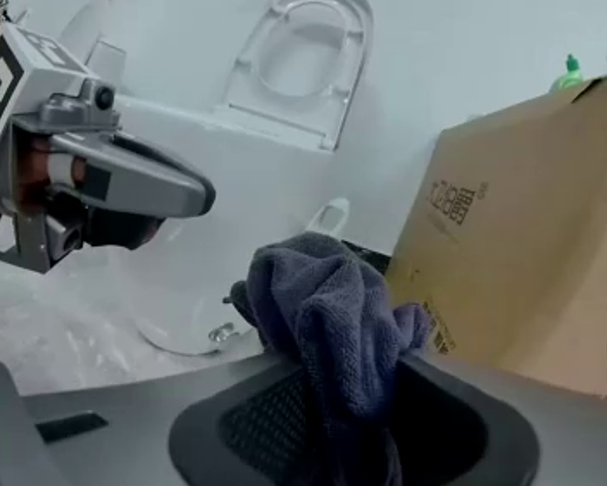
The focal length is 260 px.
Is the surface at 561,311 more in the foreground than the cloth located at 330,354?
no
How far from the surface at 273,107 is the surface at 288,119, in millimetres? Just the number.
57
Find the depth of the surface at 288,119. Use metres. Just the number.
0.68
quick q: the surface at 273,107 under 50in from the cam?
yes
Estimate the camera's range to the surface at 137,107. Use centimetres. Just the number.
26
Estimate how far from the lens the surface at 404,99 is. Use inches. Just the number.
33
